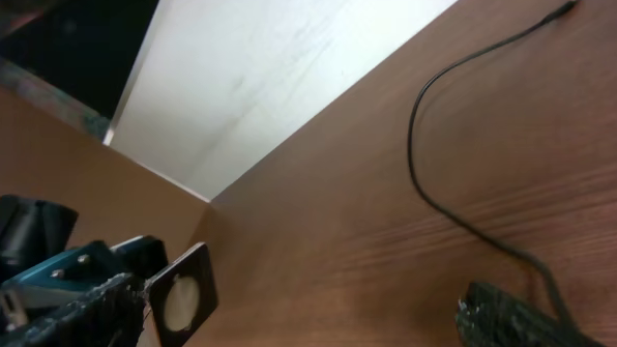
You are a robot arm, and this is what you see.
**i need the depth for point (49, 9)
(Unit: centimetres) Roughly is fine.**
76 centimetres

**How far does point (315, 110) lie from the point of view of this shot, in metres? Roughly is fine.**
0.75 metres

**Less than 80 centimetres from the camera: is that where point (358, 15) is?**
yes

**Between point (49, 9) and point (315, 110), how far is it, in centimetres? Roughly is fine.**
66 centimetres

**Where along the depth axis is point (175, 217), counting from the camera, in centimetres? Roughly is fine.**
106 centimetres

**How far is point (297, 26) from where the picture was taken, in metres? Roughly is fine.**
0.61 metres

